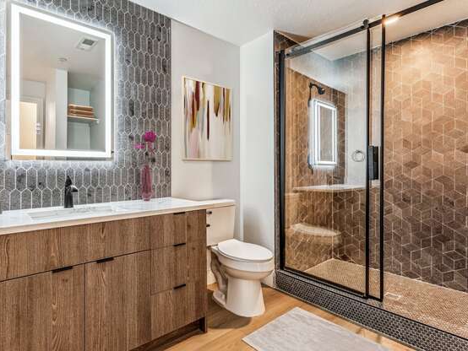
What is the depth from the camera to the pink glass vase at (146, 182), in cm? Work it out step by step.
Edges: (146, 164), (146, 200)
Real span across the line of sight ≈ 28.3 cm
Span in the image = 200 − 164 = 36 px
Focal length ≈ 280 px
Distance from the camera = focal length × real span ÷ span in the image = 280 × 28.3 ÷ 36 = 220.1 cm
